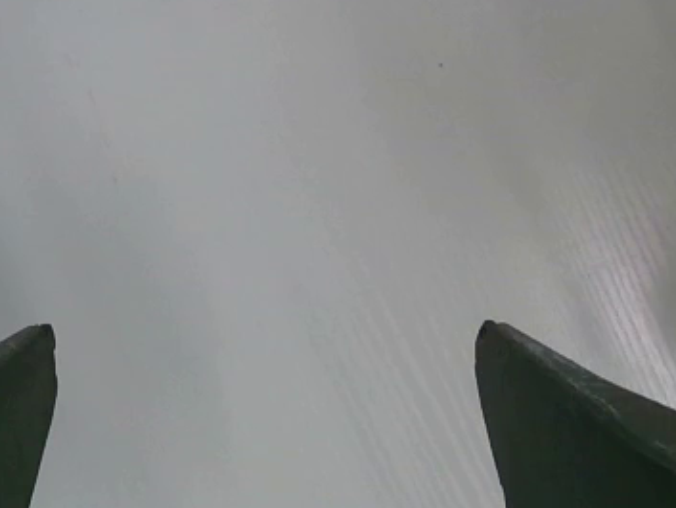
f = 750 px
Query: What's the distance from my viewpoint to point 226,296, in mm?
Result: 313 millimeters
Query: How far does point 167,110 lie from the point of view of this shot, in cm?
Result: 31.6 centimeters
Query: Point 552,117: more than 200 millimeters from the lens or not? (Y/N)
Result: Y
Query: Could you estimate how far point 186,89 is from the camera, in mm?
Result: 316 millimeters
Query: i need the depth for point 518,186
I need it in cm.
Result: 31.5 centimeters
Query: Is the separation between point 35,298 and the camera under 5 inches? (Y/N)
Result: N
